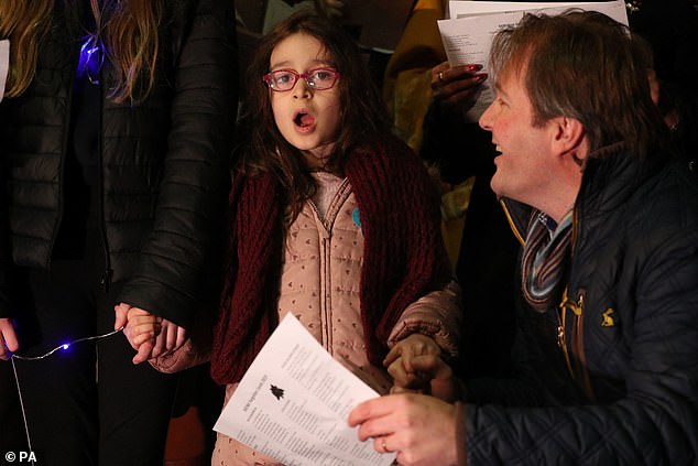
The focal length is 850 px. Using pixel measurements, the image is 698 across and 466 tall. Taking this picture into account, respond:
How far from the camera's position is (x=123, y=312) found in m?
2.03

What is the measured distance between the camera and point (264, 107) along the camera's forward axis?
7.22ft

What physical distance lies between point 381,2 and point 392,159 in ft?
3.47

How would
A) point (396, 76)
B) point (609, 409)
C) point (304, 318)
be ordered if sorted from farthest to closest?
1. point (396, 76)
2. point (304, 318)
3. point (609, 409)

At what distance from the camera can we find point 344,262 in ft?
6.73

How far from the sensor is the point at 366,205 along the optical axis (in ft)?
6.78

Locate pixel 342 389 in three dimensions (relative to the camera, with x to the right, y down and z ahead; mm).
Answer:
(-11, 279, 1519)

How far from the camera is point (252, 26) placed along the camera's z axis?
3.02m

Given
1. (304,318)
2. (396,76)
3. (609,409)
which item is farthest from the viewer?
(396,76)

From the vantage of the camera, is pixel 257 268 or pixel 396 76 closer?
pixel 257 268

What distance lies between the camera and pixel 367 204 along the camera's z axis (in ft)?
6.78

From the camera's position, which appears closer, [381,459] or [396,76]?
[381,459]

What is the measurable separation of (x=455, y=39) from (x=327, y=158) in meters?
0.49

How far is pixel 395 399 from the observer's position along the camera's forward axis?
150 cm

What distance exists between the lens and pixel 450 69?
2363 millimetres

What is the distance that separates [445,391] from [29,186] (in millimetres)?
1130

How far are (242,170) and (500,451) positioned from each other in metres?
1.01

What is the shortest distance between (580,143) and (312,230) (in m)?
0.69

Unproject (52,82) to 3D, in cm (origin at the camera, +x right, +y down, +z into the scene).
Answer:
(-73, -37, 210)

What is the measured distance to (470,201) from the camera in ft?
8.85

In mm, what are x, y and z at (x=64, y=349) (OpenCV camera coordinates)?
(-731, 300, 2184)

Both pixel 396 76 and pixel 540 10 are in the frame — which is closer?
pixel 540 10

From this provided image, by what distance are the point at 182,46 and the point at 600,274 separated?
1.20m
